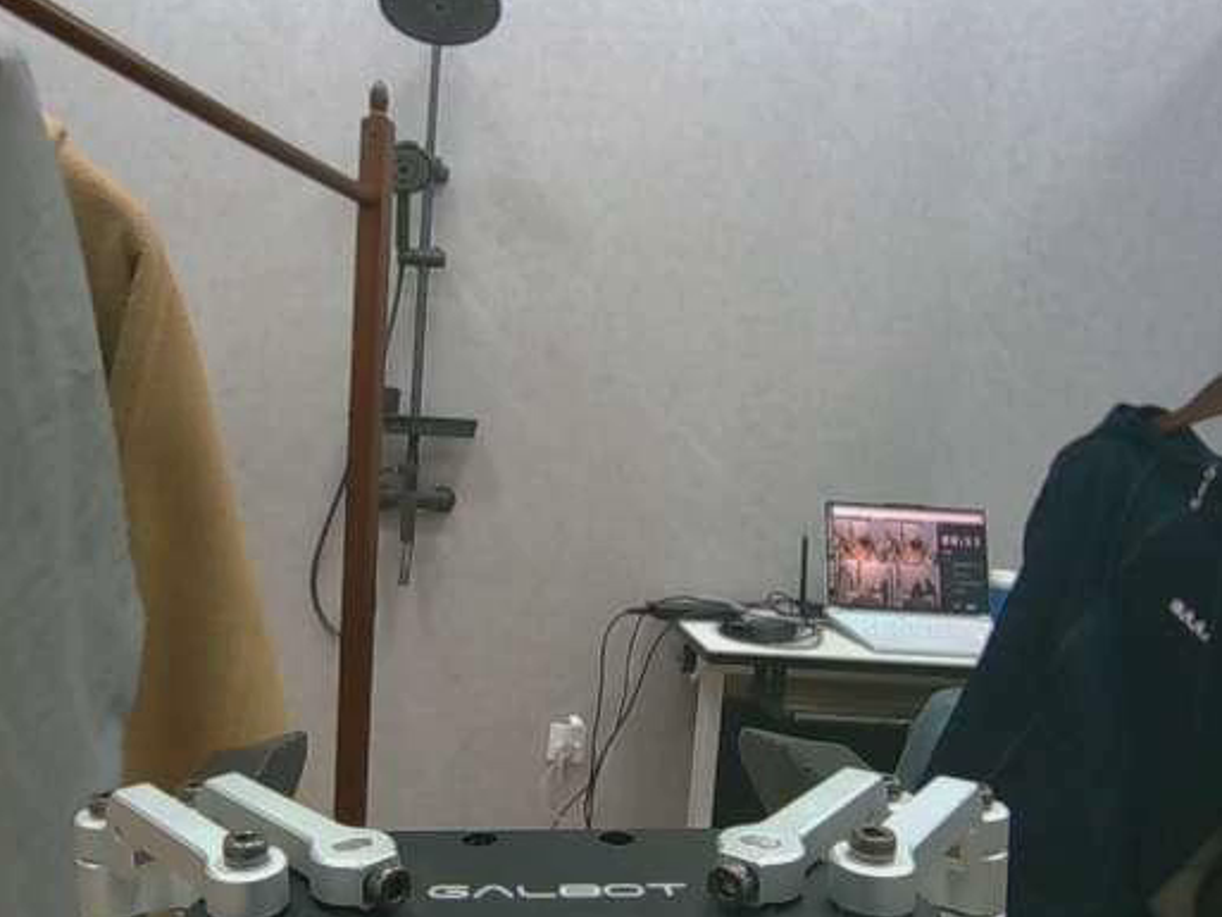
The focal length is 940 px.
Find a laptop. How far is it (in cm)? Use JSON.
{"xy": [906, 582], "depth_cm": 197.9}
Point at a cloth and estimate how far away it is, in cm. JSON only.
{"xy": [213, 694], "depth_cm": 56.1}
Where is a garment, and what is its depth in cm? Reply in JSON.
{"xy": [1106, 551], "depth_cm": 102.6}
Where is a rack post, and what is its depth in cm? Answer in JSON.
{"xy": [375, 153], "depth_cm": 125.1}
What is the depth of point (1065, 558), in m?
1.05
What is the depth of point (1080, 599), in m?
1.04
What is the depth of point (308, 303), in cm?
212.7
